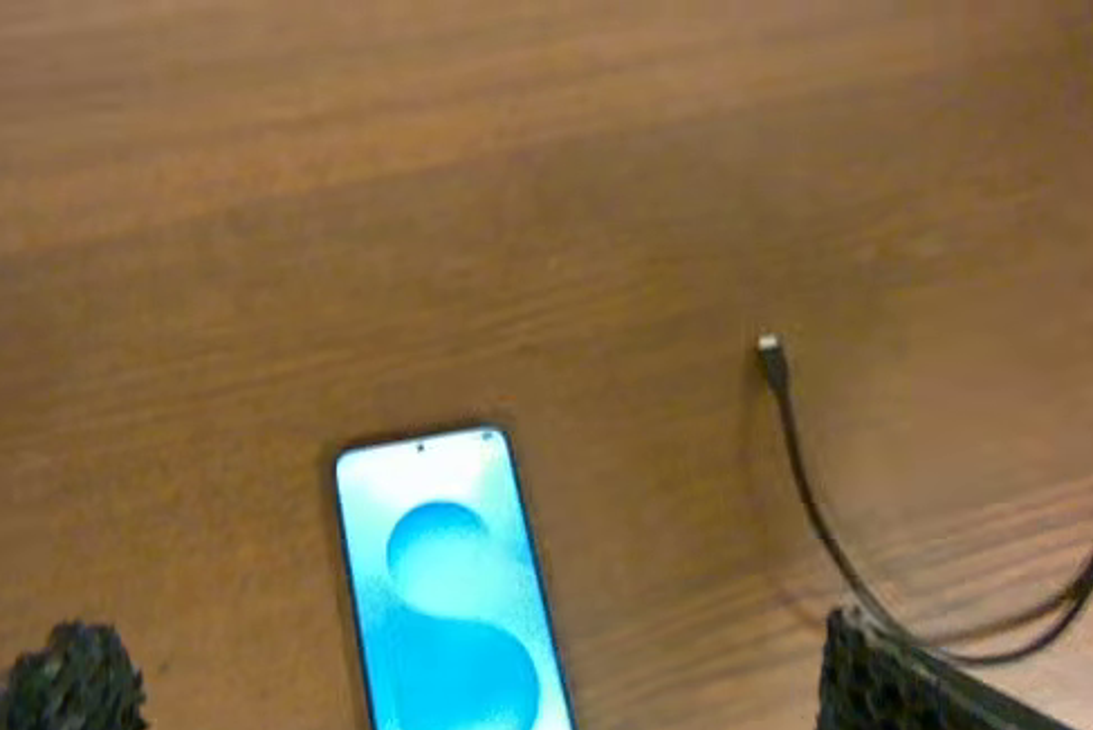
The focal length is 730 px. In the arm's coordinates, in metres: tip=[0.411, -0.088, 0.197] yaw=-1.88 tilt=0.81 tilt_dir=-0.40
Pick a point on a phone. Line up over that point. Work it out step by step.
Phone: at (472, 726)
Where the gripper would land: (426, 668)
Offset right in the picture ≈ 0.018 m
Offset up in the picture ≈ -0.020 m
Picture right, in the arm's axes = (cos(yaw), sin(yaw)) = (cos(-1.88), sin(-1.88)) = (-0.304, -0.953)
Picture up, in the arm's axes = (-sin(yaw), cos(yaw)) = (0.953, -0.304)
Move = offset right × picture right + offset up × picture up = 0.018 × (-0.304, -0.953) + (-0.020) × (0.953, -0.304) = (-0.025, -0.011) m
Target = tip + move = (0.411, -0.088) + (-0.025, -0.011) = (0.386, -0.099) m
Length of the move = √((-0.025)² + (-0.011)²) = 0.027 m
Lined up before the move (within 0.02 m)? 0.027 ≥ 0.02, so no
